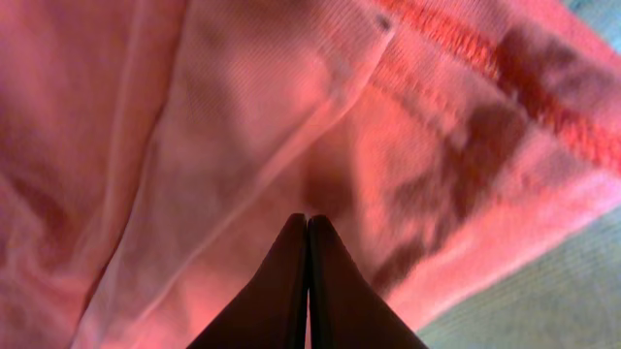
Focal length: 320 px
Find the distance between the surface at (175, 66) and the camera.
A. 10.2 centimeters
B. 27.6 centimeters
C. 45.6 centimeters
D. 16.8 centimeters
A
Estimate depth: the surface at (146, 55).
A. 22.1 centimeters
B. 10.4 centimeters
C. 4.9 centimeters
B
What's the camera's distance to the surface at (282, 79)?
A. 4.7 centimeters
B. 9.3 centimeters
B
